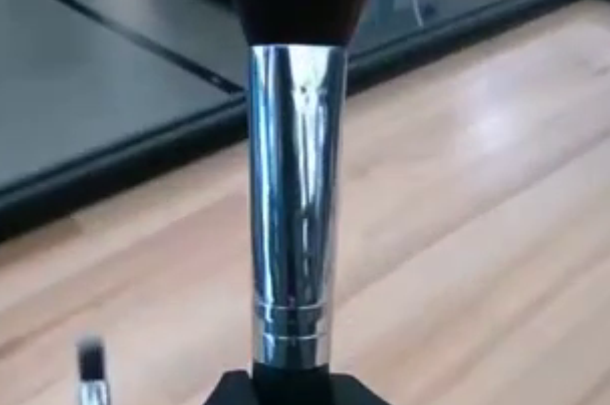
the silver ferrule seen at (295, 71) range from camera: 3 inches
